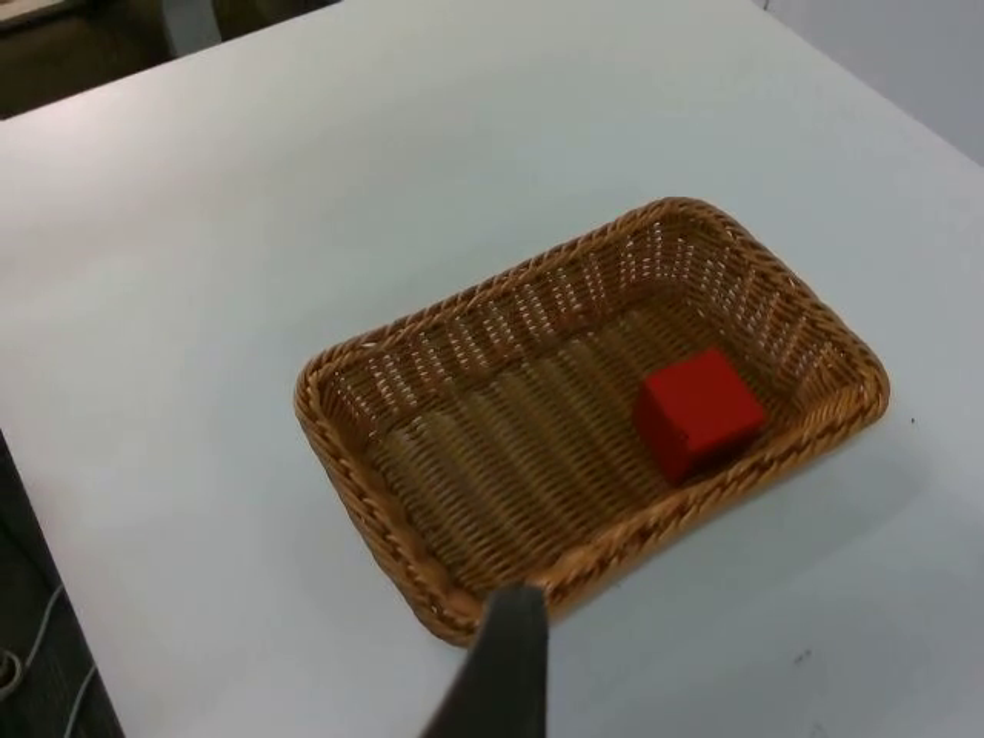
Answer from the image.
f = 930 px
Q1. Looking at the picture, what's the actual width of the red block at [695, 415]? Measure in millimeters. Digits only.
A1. 63

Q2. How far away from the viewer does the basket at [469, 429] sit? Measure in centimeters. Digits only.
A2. 55

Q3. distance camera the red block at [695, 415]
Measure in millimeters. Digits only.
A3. 496

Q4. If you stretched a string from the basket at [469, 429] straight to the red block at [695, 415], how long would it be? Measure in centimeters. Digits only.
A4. 13

